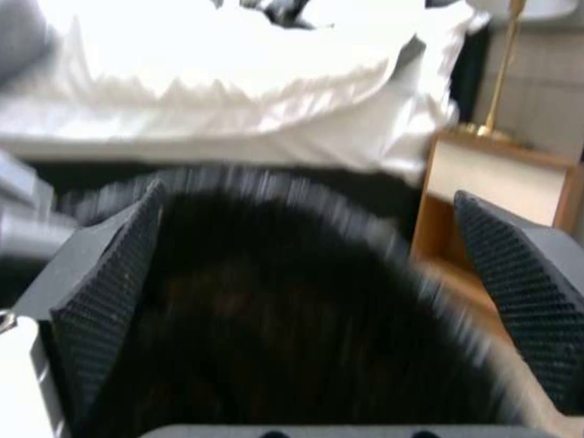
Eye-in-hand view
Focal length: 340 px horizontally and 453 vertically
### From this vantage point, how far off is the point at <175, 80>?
Looks like 57.8 cm.

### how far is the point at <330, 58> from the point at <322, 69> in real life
Estimated: 4.5 cm.

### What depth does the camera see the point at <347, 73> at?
Somewhere near 80.9 cm.

